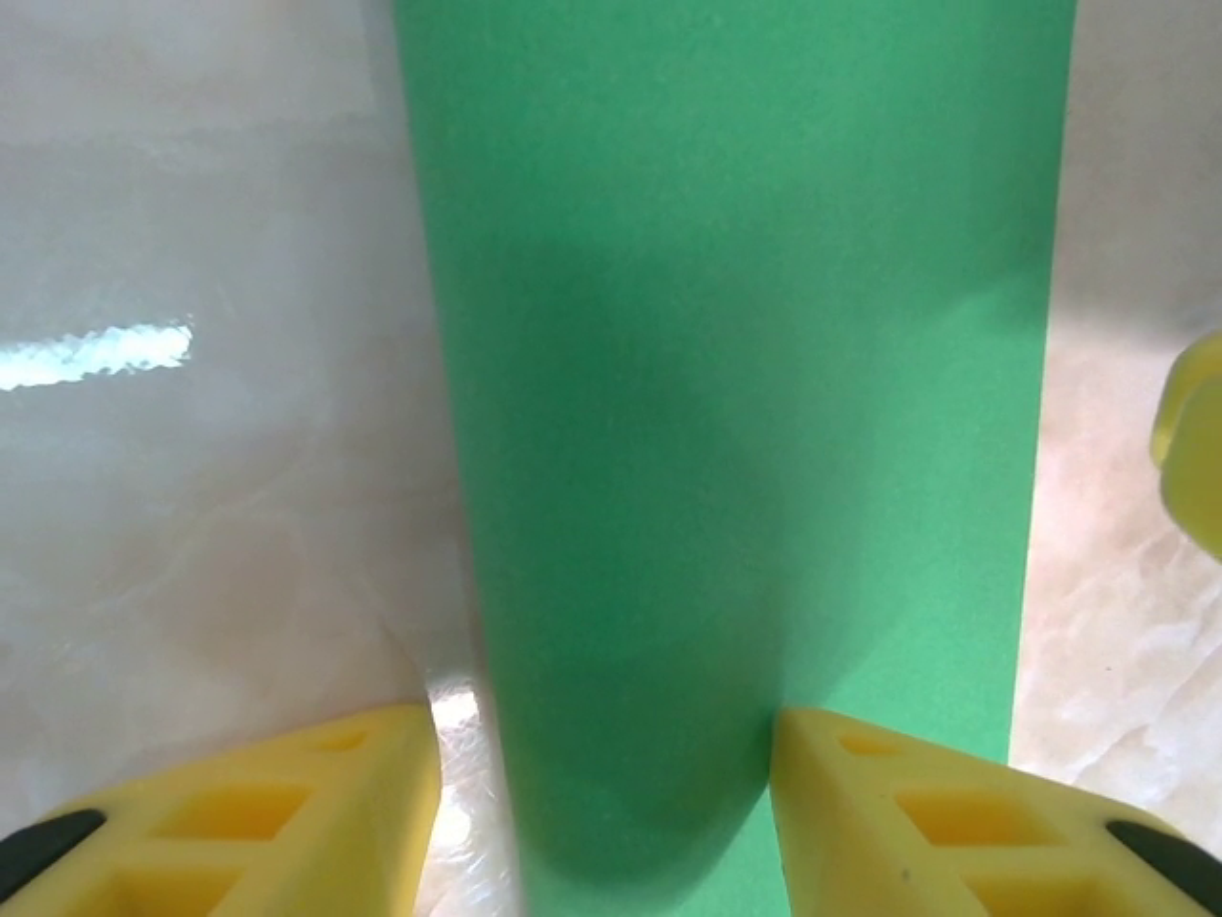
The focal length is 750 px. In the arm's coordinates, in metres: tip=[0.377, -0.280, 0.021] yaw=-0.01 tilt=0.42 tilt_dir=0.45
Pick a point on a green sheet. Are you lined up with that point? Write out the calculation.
Green sheet: at (739, 234)
Going straight down, the gripper lands at: (594, 723)
Error right in the picture ≈ 0.017 m
Error up in the picture ≈ 0.061 m
Picture right, in the arm's axes = (cos(yaw), sin(yaw)) = (cos(-0.01), sin(-0.01)) = (1.000, -0.010)
Picture up, in the arm's axes = (-sin(yaw), cos(yaw)) = (0.010, 1.000)
Move = error right × picture right + error up × picture up = 0.017 × (1.000, -0.010) + 0.061 × (0.010, 1.000) = (0.018, 0.061) m
Goal = tip + move = (0.377, -0.280) + (0.018, 0.061) = (0.395, -0.219) m
Distance to move = √(0.018² + 0.061²) = 0.064 m
Lined up (within 0.02 m)? 0.064 ≥ 0.02, so no
